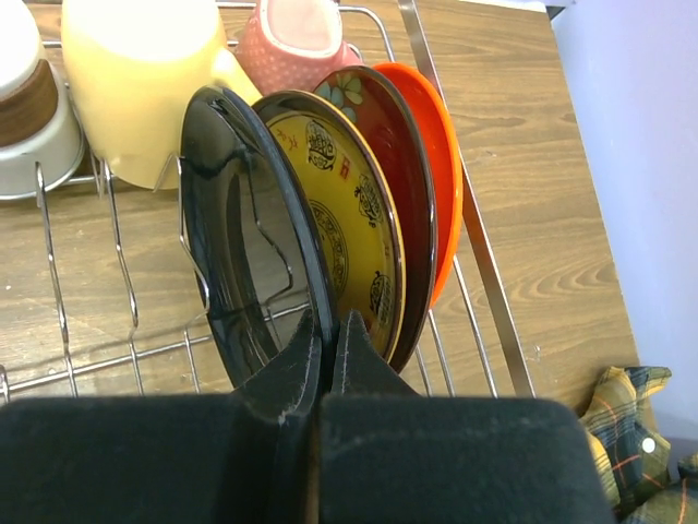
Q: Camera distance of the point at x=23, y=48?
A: Around 17.7 centimeters
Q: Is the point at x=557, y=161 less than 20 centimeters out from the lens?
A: No
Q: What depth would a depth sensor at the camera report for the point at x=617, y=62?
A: Around 44.4 centimeters
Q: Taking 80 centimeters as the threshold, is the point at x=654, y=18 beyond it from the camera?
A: No
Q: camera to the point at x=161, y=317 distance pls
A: Around 27.4 centimeters
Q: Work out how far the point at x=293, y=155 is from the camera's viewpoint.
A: Around 19.5 centimeters
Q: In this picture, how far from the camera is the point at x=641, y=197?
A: Around 43.7 centimeters
